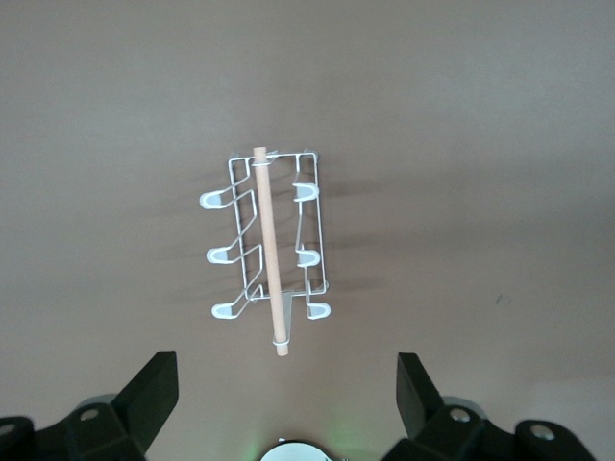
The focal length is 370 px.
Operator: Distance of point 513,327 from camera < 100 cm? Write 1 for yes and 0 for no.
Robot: 1
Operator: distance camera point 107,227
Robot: 59.2 cm
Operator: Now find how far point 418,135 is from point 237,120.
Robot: 27.5 cm
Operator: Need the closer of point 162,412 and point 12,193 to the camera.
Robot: point 162,412
